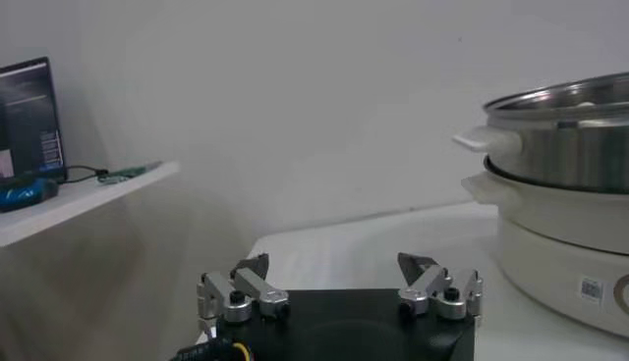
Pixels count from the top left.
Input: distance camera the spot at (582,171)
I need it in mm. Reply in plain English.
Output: Around 276 millimetres.
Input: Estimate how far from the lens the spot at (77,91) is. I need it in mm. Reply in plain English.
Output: Looks like 718 millimetres.
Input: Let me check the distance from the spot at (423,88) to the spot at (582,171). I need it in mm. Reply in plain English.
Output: Around 404 millimetres.
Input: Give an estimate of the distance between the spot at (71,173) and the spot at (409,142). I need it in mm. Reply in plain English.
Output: approx 768 millimetres
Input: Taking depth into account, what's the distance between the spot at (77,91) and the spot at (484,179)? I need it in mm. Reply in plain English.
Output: It's about 836 millimetres.
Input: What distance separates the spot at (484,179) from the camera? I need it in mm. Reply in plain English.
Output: Roughly 388 millimetres.
